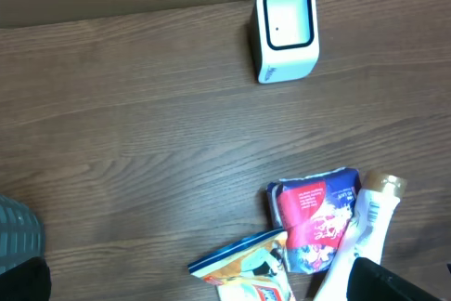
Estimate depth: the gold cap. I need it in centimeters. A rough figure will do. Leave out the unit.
38
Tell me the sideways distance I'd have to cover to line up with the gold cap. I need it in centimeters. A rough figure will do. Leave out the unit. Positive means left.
-24
